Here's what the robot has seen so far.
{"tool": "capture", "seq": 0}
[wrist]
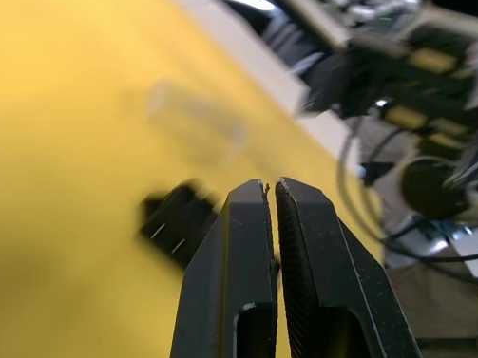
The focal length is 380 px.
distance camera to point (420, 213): 38.6 centimeters.
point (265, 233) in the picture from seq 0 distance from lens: 7.0 centimeters.
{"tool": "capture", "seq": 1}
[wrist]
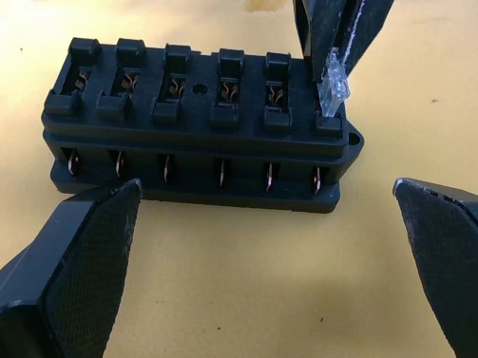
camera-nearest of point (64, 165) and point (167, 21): Point (64, 165).
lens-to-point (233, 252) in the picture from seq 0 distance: 6.6 centimeters.
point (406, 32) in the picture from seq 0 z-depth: 21.2 centimeters.
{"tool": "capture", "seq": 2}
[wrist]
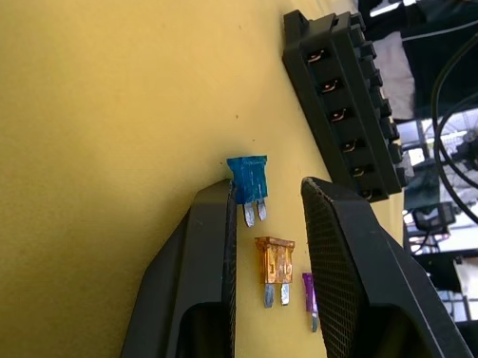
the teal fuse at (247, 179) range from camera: 9.9 centimeters.
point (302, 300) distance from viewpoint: 12.9 centimeters.
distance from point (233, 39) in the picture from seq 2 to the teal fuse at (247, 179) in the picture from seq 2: 5.3 centimeters.
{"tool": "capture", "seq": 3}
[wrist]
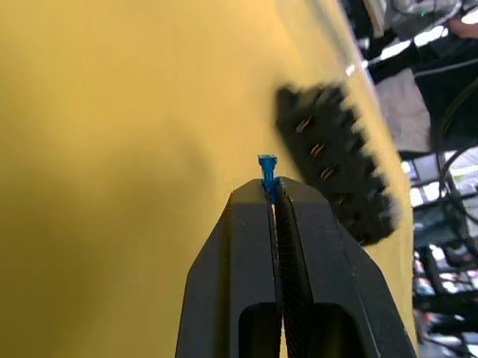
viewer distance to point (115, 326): 8.5 centimeters.
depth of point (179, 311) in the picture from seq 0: 6.3 centimeters.
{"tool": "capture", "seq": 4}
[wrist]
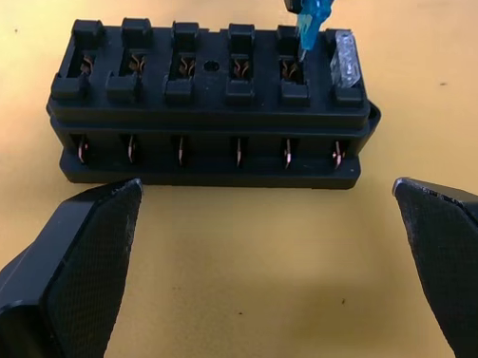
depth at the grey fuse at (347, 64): 10.4 centimeters.
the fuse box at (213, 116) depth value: 10.1 centimeters.
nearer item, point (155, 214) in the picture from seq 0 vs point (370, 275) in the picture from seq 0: Point (370, 275) in the picture from seq 0.
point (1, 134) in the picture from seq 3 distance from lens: 7.6 centimeters.
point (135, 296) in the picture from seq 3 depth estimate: 9.2 centimeters.
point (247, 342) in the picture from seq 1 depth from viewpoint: 10.5 centimeters.
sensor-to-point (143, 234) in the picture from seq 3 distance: 10.0 centimeters.
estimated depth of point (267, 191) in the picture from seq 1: 11.7 centimeters.
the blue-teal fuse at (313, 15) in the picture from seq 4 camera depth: 8.7 centimeters.
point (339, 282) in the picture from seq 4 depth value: 10.7 centimeters.
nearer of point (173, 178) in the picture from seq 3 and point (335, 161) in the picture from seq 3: Point (173, 178) in the picture from seq 3.
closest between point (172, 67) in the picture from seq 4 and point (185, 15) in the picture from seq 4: Point (172, 67) in the picture from seq 4.
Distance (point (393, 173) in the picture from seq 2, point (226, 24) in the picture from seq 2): 11.4 centimeters.
